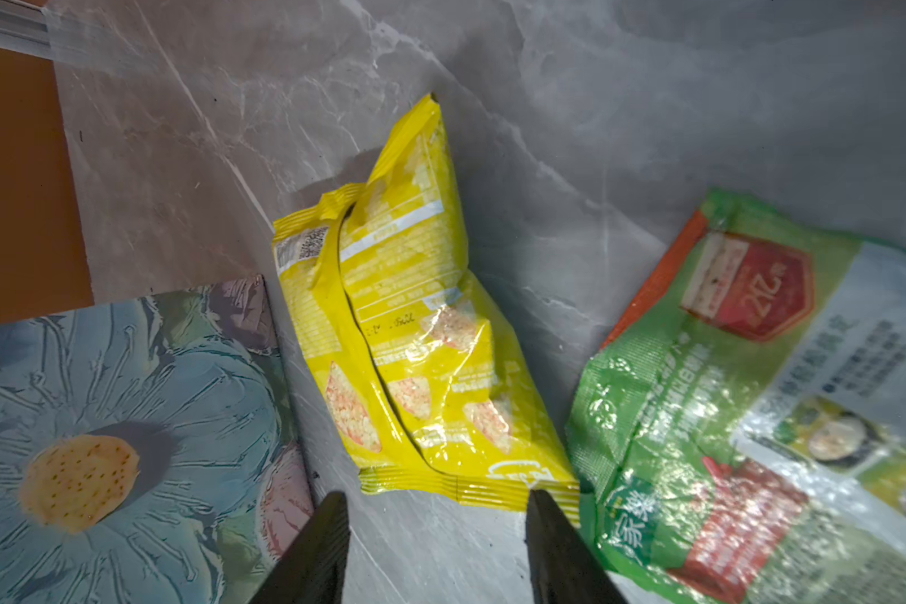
If someone said the camera shows the green packet @ <778, 432> on the gripper's left, would you agree or disagree?
Disagree
For someone opposite the camera, to bring the green packet @ <778, 432> closer to the yellow snack packet @ <409, 344>, should I say move it to your left or right?
Right
